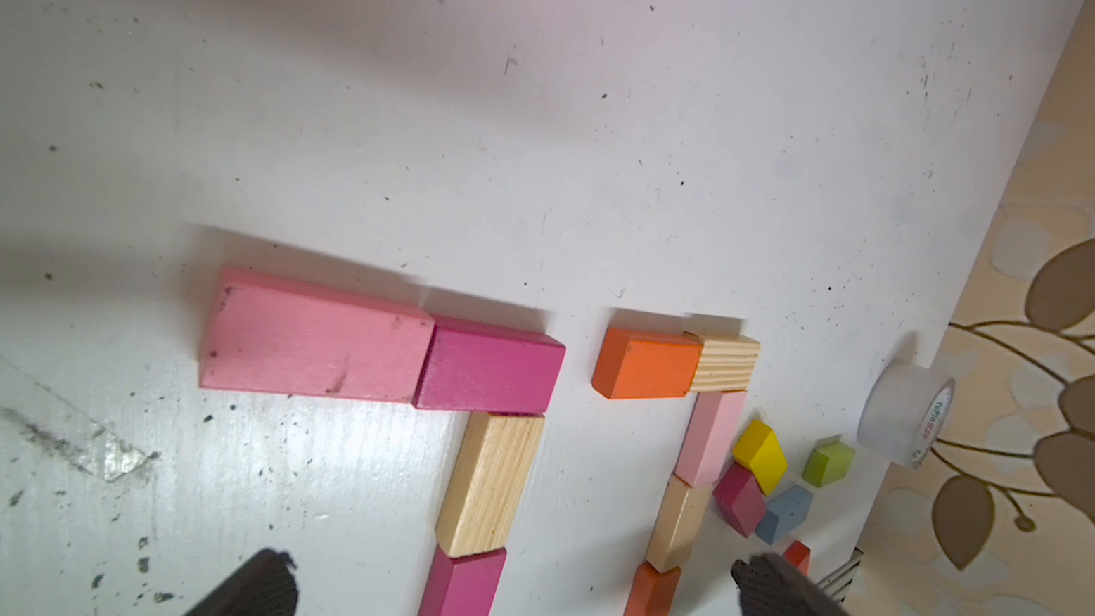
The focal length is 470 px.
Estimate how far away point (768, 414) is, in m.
0.354
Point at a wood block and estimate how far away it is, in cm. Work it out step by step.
Pixel: (498, 448)
Opposite edges: (464, 555), (508, 415)
Span in the image = sqrt((508 - 464)^2 + (555 - 415)^2) = 147 px
True span ≈ 5.9 cm
Depth = focal length * true span / span in the image = 470 * 5.9 / 147 = 18.9 cm
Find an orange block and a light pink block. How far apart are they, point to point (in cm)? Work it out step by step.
Orange block: at (648, 364), depth ≈ 22.6 cm
Light pink block: at (718, 408), depth ≈ 28.0 cm
Difference across the image ≈ 6.4 cm
Depth difference = 28.0 - 22.6 = 5.4 cm
Straight-line distance = sqrt(difference across the image^2 + depth difference^2) = sqrt(6.4^2 + 5.4^2) = 8.4 cm
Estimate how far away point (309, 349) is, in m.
0.133
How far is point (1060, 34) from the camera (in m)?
0.480
